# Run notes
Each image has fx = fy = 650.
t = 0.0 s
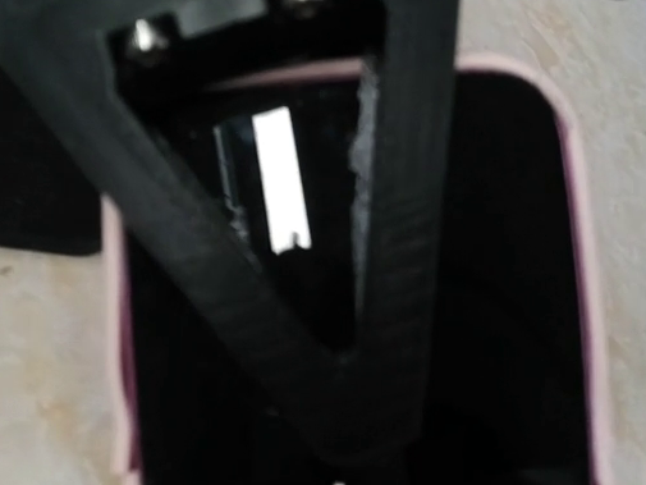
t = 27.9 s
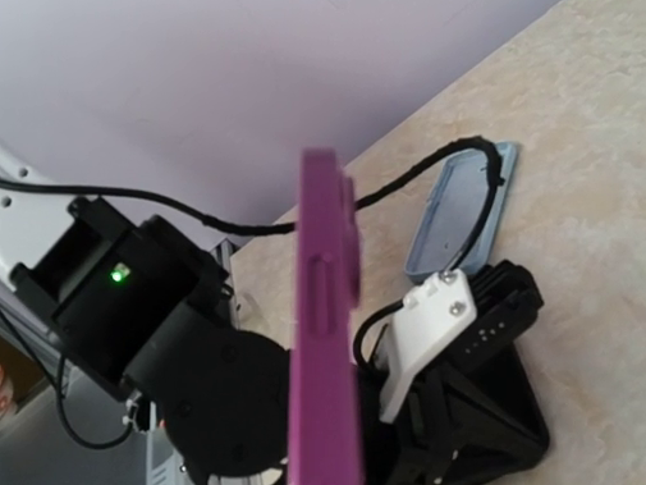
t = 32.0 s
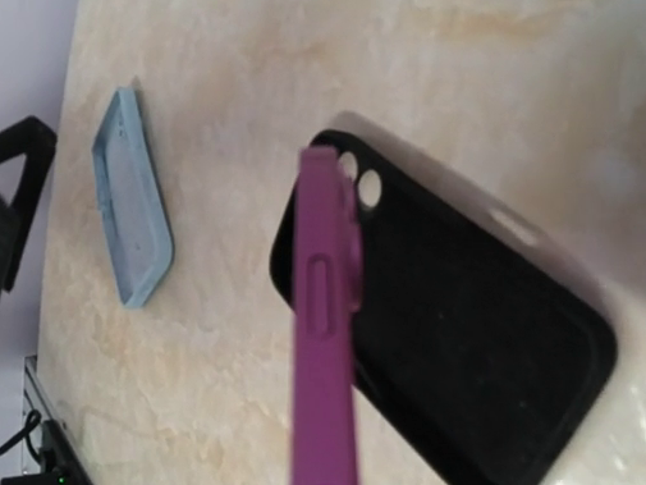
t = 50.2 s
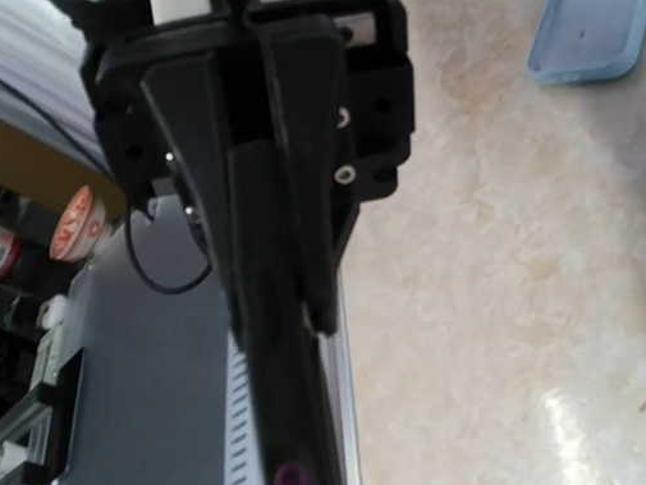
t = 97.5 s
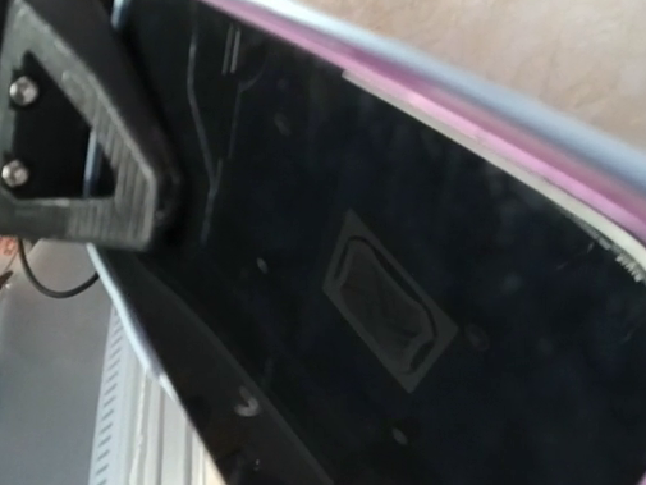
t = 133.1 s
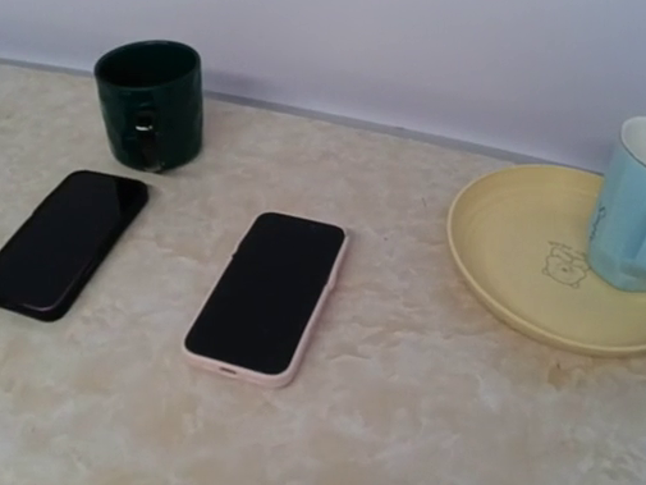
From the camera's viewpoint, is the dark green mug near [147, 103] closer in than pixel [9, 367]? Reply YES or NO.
NO
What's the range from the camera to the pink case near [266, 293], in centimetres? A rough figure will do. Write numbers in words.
Forty-four centimetres
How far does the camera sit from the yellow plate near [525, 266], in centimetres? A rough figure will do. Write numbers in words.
Forty-eight centimetres
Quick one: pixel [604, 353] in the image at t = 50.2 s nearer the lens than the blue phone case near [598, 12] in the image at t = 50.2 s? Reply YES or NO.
YES
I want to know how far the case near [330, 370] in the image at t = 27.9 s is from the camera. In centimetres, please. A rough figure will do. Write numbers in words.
Eight centimetres
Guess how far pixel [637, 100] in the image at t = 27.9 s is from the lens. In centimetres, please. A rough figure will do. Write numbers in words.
Fifty-two centimetres
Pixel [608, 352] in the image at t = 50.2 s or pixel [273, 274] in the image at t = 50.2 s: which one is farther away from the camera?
Pixel [608, 352] in the image at t = 50.2 s
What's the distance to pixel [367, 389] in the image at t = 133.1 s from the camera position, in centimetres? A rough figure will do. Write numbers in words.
Forty centimetres
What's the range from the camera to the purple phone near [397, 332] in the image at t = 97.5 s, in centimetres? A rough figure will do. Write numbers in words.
Seven centimetres
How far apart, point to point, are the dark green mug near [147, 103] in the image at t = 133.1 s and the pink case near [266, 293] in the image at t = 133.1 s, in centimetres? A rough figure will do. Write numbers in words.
Eighteen centimetres
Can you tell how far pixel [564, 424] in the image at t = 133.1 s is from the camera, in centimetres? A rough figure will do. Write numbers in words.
Thirty-eight centimetres
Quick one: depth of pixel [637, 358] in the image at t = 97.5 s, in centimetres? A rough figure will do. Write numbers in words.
Five centimetres
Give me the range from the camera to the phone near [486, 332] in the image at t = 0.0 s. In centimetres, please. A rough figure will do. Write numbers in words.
Nine centimetres
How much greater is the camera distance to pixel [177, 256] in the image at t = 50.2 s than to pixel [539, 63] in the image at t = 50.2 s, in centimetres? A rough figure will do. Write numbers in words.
Twenty-nine centimetres
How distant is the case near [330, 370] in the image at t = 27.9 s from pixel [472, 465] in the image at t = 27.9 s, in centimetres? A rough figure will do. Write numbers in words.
Thirty-one centimetres
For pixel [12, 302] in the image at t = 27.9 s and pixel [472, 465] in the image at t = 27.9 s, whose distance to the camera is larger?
Pixel [12, 302] in the image at t = 27.9 s
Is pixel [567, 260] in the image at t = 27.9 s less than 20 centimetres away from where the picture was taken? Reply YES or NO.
NO
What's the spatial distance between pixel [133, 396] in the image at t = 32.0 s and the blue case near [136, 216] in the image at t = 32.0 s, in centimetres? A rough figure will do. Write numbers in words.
Thirteen centimetres
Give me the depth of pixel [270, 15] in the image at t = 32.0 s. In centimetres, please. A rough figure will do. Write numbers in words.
Thirty-two centimetres
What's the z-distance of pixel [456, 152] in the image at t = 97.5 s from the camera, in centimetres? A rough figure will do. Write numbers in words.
Six centimetres
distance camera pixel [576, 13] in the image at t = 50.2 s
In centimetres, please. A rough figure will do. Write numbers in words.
Thirty-nine centimetres
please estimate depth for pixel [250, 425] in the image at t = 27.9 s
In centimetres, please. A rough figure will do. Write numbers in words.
Twenty-four centimetres
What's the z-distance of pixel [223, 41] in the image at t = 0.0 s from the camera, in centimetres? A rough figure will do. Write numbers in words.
Eight centimetres
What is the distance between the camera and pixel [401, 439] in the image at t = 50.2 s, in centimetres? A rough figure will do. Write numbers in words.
Thirty-five centimetres
